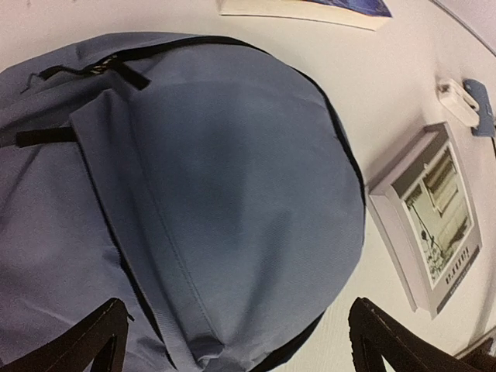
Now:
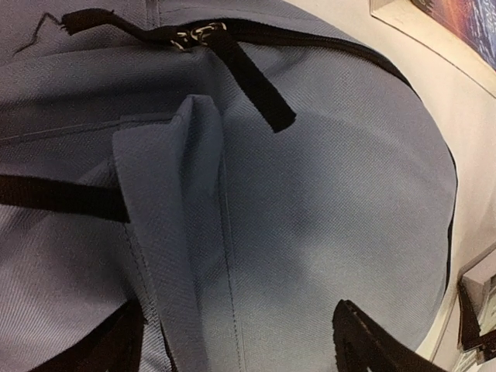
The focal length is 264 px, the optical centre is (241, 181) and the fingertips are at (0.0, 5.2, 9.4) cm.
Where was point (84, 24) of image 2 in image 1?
[51, 73]
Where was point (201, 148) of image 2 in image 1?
[113, 109]
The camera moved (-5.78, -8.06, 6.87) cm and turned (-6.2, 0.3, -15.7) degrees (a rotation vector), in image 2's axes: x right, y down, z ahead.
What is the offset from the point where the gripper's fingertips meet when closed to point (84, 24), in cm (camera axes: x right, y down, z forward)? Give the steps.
Same point in image 1: (51, 73)
Lens distortion: too large to triangulate
Depth by eye ~ 7.8 cm
Right of the camera ~ -6.1 cm
Down from the camera ~ -6.1 cm
From the fingertips = (right, down, depth) - fingertips = (-6.1, -6.1, 7.8) - (0.0, 5.2, 9.4) = (-6.1, -11.3, -1.6) cm
Is that point where the fingertips would close? no
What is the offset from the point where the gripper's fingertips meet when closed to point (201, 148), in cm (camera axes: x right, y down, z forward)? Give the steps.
Same point in image 1: (113, 109)
Lens distortion: too large to triangulate
Depth by eye ~ 9.7 cm
Right of the camera = (x - centre x) * depth / focal length = (201 - 241) * 9.7 / 264 = -1.5 cm
Down from the camera = (y - centre y) * depth / focal length = (148 - 181) * 9.7 / 264 = -1.2 cm
From the fingertips = (right, down, depth) - fingertips = (-1.5, -1.2, 9.7) - (0.0, 5.2, 9.4) = (-1.5, -6.4, 0.3) cm
Is that point where the fingertips would close? no
